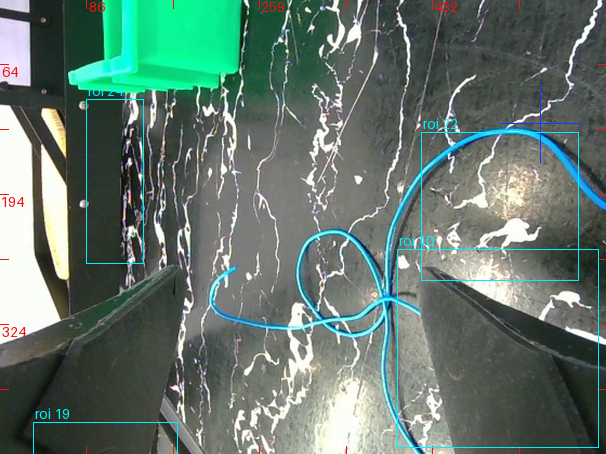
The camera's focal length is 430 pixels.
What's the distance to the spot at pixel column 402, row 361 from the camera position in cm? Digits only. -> 21.0
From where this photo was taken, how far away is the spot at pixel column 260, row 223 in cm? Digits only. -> 29.0
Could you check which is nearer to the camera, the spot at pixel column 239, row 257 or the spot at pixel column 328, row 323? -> spot at pixel column 328, row 323
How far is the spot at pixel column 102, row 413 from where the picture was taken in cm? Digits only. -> 8.8
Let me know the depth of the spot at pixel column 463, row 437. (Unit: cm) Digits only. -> 10.6
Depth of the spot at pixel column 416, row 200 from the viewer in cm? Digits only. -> 19.5
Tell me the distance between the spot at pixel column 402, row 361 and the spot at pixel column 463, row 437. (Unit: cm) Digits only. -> 10.5
